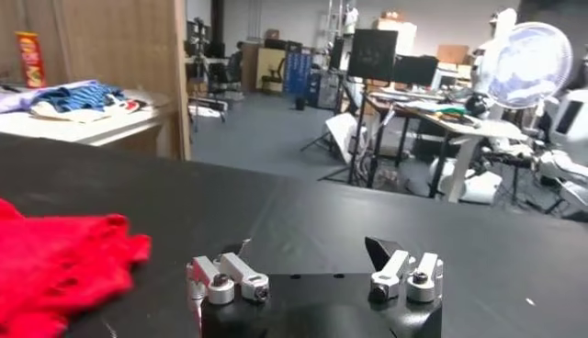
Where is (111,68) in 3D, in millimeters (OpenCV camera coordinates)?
(-845, -486, 1375)

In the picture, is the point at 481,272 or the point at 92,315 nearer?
the point at 92,315

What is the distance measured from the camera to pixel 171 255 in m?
0.365

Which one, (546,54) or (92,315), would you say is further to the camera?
(546,54)

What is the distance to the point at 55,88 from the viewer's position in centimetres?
89.8

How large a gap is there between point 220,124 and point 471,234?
13.246ft

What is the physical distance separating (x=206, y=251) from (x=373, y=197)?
326mm

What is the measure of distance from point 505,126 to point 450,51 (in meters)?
5.614

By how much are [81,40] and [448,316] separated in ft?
5.444

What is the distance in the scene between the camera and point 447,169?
267.5cm

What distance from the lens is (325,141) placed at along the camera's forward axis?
12.840ft

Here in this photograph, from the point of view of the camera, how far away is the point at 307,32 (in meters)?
6.562

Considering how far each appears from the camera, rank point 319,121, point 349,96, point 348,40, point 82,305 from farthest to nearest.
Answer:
1. point 319,121
2. point 349,96
3. point 348,40
4. point 82,305

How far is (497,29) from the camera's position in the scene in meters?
2.266

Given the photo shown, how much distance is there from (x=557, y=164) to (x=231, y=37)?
6.581m

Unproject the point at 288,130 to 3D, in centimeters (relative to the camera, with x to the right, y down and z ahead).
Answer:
(-11.0, -61.4, 427.3)

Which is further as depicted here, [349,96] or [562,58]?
[349,96]

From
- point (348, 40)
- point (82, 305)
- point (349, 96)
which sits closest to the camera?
point (82, 305)

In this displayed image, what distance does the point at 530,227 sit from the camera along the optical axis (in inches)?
20.51

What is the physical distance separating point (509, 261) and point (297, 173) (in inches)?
97.08

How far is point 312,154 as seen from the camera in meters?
3.425

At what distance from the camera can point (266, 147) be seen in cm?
351.1

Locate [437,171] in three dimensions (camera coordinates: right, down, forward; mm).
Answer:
(1058, -24, 2244)
